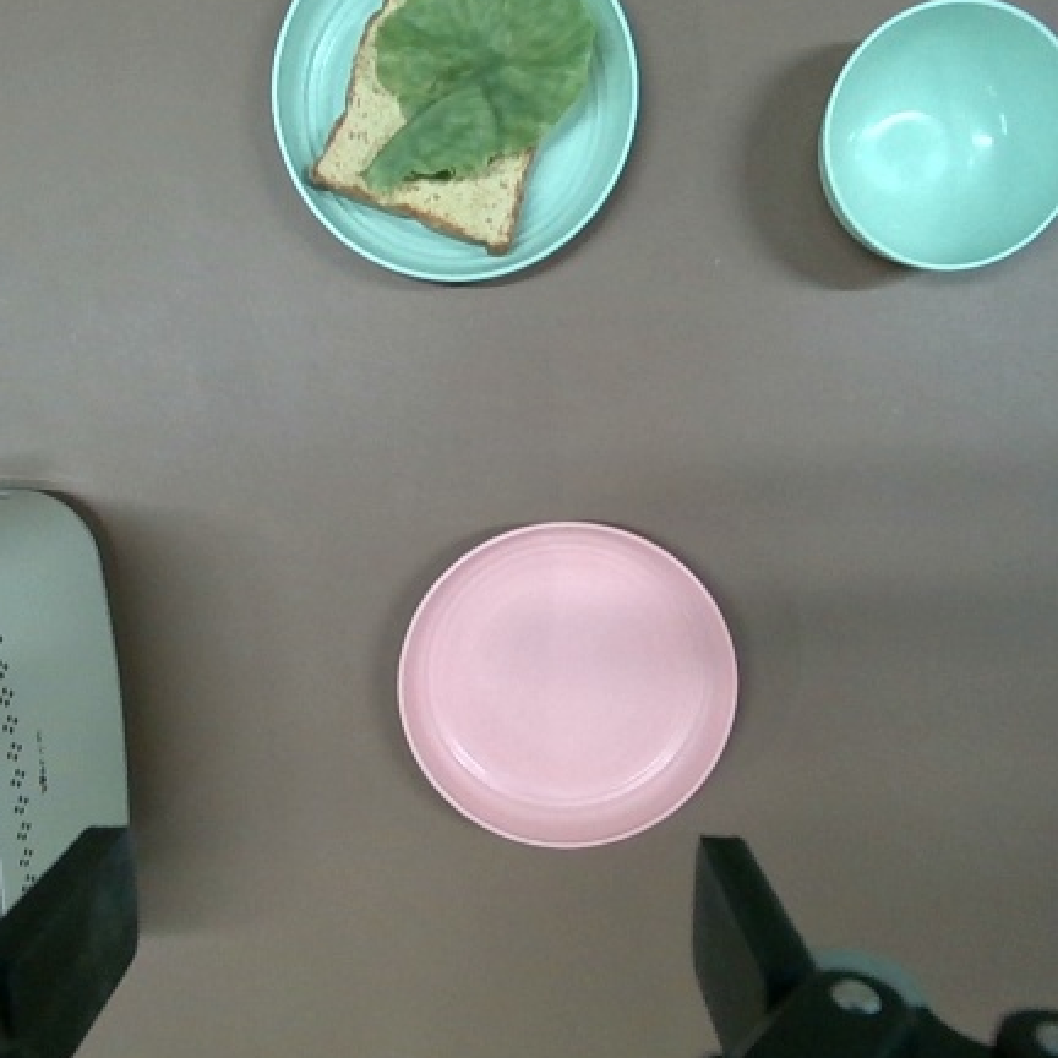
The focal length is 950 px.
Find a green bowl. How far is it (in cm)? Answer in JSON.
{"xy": [951, 143], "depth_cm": 52.7}
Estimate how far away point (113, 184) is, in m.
0.549
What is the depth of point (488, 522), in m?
0.574
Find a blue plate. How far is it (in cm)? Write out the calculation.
Position in the image: (581, 155)
Edges: (273, 105), (637, 105)
Apparent size = 637 − 273 = 364 px
Actual size ≈ 20.3 cm
Depth = focal length × actual size / apparent size = 950 × 20.3 / 364 = 53.0 cm
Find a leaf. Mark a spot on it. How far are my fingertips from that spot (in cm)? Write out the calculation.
Where the fingertips would meet: pixel (418, 886), depth ≈ 16.4 cm
Leaf: pixel (483, 52), depth ≈ 51.3 cm
Forward = object depth − fingertip depth = 51.3 − 16.4 = 34.9 cm
Right of the fingertips ≈ 1.4 cm
Down from the fingertips ≈ -32.0 cm
Distance = √(forward² + right² + down²) = √(34.9² + 1.4² + (-32.0)²) = 47.4 cm
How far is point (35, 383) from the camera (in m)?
0.565
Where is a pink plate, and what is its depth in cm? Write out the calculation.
Position in the image: (564, 662)
Edges: (400, 684), (735, 684)
Apparent size = 735 − 400 = 335 px
Actual size ≈ 20.0 cm
Depth = focal length × actual size / apparent size = 950 × 20.0 / 335 = 56.7 cm
